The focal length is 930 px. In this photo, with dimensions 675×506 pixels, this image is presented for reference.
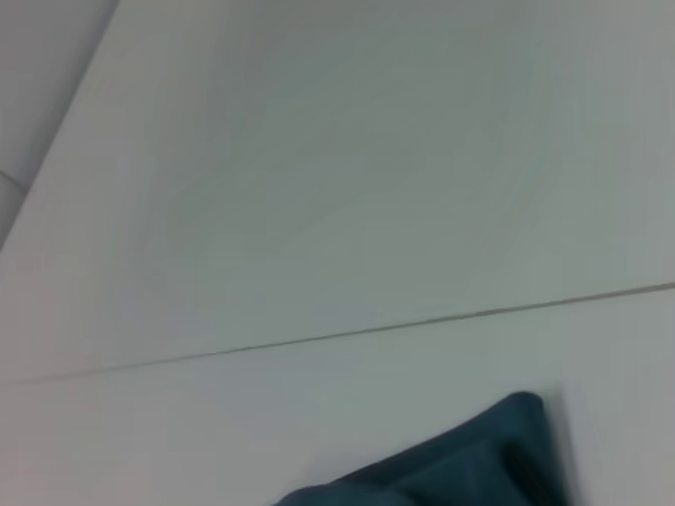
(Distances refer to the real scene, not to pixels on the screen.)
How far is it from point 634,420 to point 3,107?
769 mm

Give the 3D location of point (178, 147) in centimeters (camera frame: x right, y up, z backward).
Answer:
(-13.3, 8.9, -78.8)

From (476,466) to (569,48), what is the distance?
0.840ft

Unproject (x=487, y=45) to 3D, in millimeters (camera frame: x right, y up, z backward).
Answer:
(94, 130, -580)

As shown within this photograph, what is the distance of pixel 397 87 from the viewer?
2.038 feet

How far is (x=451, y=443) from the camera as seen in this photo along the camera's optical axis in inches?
16.78

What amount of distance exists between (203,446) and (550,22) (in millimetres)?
324

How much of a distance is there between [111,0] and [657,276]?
83.3 centimetres

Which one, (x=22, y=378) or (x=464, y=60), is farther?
(x=22, y=378)

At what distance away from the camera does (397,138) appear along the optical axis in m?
0.590

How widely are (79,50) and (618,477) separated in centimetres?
83.4

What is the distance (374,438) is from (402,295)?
83 millimetres

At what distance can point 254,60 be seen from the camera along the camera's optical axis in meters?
0.783

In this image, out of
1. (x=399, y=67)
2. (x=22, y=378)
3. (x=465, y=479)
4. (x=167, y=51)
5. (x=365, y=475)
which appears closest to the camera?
(x=465, y=479)

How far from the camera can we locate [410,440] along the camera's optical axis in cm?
45.3

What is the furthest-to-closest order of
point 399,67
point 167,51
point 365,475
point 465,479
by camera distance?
1. point 167,51
2. point 399,67
3. point 365,475
4. point 465,479

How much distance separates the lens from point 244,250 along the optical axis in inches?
25.13

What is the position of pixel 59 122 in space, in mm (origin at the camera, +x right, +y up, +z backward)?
(-295, 139, -1010)

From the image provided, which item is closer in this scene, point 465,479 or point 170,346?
point 465,479

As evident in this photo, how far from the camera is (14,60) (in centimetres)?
97.8

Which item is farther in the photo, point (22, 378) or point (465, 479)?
point (22, 378)

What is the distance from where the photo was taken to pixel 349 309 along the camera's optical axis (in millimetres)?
534

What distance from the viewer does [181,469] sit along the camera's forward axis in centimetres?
55.9
